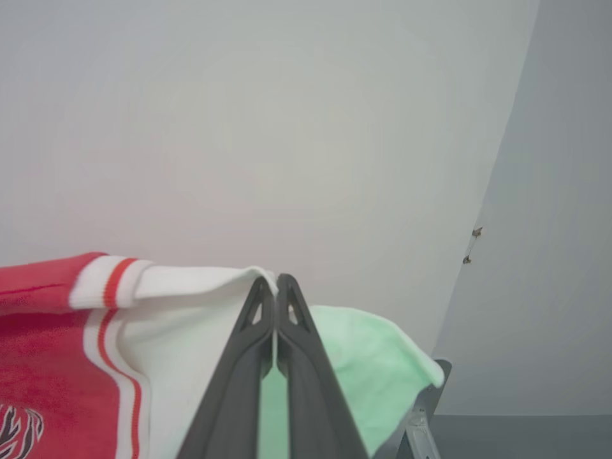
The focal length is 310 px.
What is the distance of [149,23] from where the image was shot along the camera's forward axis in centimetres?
24.6

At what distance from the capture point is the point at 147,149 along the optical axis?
27.3cm

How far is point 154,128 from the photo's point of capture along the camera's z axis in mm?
273

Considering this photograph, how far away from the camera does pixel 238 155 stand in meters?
0.29

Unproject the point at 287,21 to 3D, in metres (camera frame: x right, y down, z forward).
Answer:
(-0.016, -0.182, 0.273)

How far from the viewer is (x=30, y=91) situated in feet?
0.73

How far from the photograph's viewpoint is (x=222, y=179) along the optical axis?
0.963ft

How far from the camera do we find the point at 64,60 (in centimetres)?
23.9

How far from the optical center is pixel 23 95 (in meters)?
0.22

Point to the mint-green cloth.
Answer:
(362,357)
